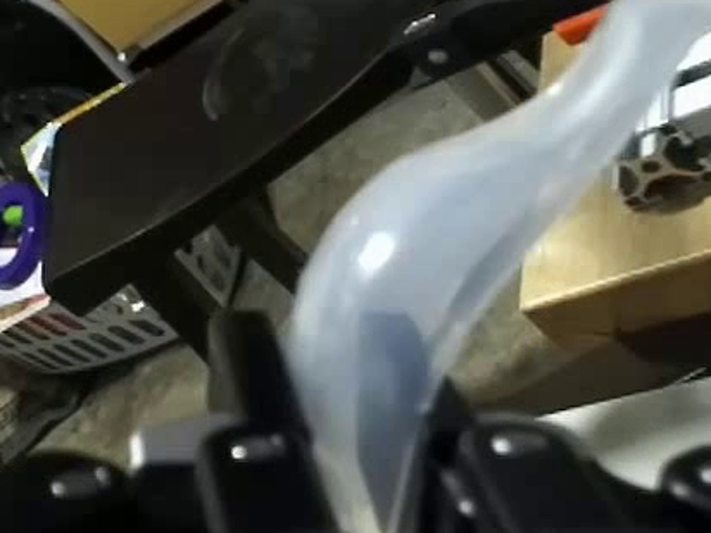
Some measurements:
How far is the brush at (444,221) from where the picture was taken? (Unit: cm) 16.3
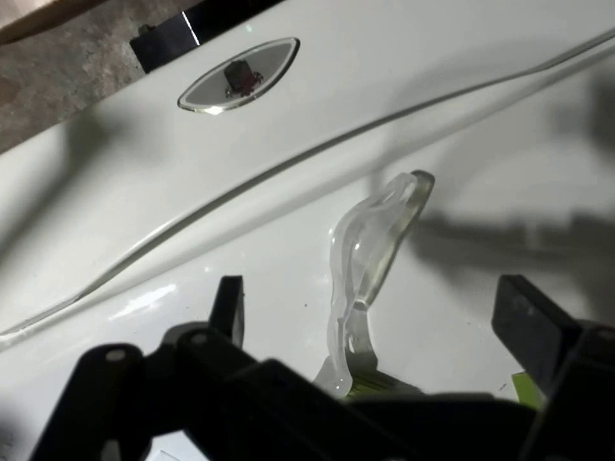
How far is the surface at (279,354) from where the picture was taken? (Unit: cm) 33.4
